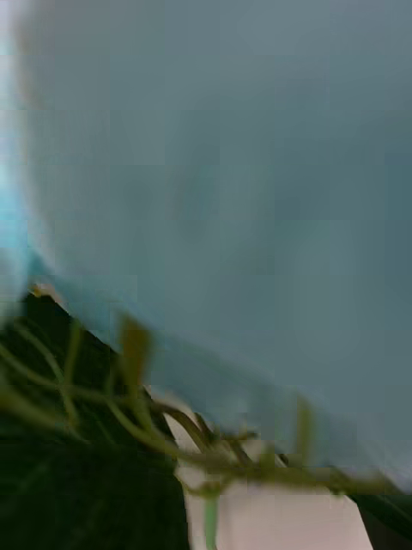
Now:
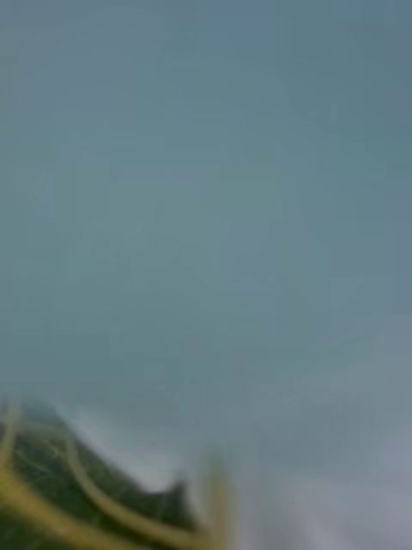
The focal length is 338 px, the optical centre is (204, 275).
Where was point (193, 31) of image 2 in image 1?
out of view
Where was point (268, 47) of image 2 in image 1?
out of view
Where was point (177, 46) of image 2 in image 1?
out of view
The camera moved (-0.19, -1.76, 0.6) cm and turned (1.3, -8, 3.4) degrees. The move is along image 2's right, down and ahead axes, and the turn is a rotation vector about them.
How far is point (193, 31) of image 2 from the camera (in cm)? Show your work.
Match in image 1: out of view, so can't triangulate
Depth by eye ≈ 7.9 cm
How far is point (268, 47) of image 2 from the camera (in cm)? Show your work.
Match in image 1: out of view, so can't triangulate
Depth by eye ≈ 8.0 cm
